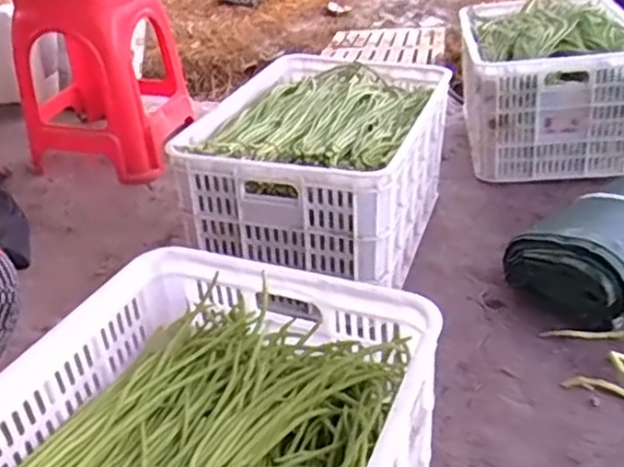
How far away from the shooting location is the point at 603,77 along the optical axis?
1415 millimetres

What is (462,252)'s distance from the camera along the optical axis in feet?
4.533

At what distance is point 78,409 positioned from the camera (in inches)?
30.81

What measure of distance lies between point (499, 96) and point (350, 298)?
2.878ft

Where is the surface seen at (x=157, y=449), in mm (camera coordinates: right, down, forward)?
(-176, 247, 740)

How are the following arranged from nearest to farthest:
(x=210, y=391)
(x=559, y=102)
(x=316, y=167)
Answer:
(x=210, y=391) < (x=316, y=167) < (x=559, y=102)

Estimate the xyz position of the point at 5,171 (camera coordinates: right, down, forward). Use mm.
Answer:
(-799, -162, 1692)

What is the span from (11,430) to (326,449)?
34.3 cm

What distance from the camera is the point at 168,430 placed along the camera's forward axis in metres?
0.764

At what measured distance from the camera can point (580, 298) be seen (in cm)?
113.1

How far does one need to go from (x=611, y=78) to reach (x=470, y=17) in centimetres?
50.2

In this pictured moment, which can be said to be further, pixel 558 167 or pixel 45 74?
pixel 45 74

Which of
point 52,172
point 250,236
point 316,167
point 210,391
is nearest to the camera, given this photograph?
point 210,391

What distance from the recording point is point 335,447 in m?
0.733

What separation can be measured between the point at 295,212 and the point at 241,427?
44.4cm

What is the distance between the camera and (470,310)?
122.9 cm

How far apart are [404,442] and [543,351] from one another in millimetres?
529

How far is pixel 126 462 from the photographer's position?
0.727 meters

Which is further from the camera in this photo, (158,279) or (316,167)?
(316,167)

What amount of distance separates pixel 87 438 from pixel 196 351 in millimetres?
189

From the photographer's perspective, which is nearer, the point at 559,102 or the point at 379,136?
the point at 379,136

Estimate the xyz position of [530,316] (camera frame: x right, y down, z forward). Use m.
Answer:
(0.407, 0.155, 1.211)

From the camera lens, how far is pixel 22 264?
3.011 feet
